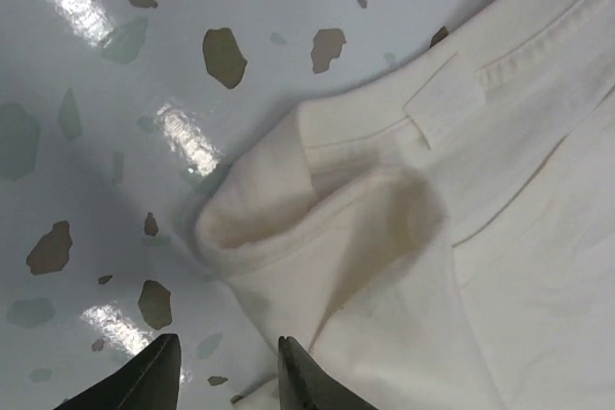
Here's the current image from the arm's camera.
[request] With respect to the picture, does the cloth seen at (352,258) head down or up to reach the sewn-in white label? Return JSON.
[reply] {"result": "up"}
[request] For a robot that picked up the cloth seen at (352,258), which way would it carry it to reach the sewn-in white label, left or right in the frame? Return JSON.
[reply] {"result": "right"}
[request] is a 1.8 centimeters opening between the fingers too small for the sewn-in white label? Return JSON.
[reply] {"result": true}
